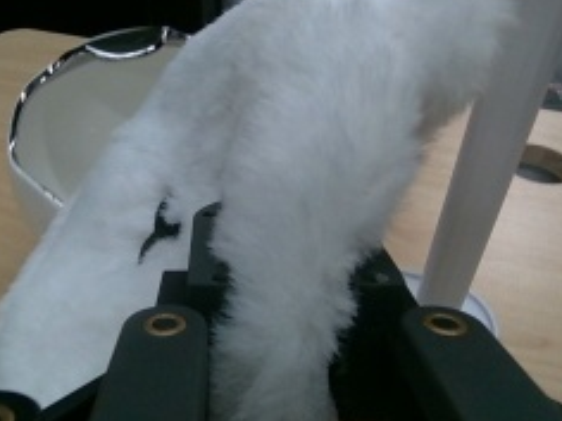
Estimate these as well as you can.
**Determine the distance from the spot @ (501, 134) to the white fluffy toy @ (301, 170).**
12 cm

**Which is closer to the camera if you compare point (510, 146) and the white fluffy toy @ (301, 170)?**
the white fluffy toy @ (301, 170)

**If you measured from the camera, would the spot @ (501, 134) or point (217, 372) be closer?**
point (217, 372)

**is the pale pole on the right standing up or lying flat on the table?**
it's standing up, leaning slightly in the view.

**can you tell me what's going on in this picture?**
a dark gripper is close up against something white and fluffy on a light wooden table, with a pale pole to the right and a chrome-rimmed object behind.

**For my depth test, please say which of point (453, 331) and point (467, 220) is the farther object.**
point (467, 220)

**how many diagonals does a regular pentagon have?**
five

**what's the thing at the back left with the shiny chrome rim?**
it looks like a pale, rounded container or bowl-like object with a shiny silver edge.

